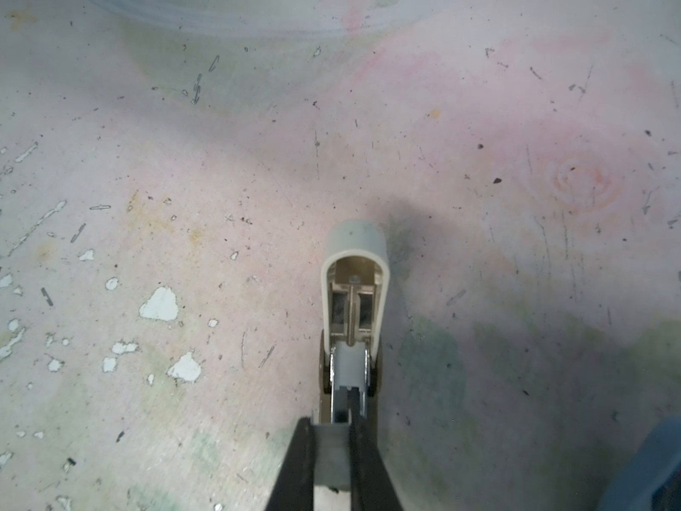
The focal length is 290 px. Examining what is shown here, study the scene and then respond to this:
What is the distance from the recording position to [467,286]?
15.6 cm

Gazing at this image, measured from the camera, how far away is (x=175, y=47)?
7.64 inches

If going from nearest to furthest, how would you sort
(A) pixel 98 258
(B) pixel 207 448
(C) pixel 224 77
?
(B) pixel 207 448
(A) pixel 98 258
(C) pixel 224 77

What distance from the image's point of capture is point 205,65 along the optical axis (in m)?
0.190

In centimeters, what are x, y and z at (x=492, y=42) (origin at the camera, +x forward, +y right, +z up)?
(19.4, 9.6, 12.7)

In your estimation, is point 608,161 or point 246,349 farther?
point 608,161

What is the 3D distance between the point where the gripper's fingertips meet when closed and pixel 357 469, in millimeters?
25

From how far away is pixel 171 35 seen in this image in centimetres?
19.6

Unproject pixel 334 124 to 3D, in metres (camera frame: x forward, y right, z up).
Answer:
(0.180, -0.004, 0.074)

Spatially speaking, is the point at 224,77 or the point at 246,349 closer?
the point at 246,349

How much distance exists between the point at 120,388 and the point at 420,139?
0.690 feet

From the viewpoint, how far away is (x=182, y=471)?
0.436 ft

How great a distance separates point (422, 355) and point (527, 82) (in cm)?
16.9

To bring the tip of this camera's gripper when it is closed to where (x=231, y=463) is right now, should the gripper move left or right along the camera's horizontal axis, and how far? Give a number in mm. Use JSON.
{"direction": "left", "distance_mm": 48}

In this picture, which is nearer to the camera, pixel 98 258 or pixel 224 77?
pixel 98 258

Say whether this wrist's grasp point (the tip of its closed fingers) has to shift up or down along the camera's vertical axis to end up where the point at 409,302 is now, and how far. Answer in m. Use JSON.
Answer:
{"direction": "up", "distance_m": 0.030}

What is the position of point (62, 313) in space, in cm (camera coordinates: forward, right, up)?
(15.1, -15.4, -3.0)

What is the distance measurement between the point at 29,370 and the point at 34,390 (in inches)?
0.41

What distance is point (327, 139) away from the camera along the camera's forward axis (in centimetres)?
17.7

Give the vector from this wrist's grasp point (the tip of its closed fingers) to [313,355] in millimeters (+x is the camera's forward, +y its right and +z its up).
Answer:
(54, -9, 6)

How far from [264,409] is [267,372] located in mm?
16

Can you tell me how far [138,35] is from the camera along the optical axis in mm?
197

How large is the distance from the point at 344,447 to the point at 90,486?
0.473 feet

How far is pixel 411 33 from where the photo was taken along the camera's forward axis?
0.196 metres

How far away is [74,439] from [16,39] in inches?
9.91

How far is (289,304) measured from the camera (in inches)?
6.01

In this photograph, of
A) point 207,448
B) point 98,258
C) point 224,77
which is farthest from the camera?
point 224,77
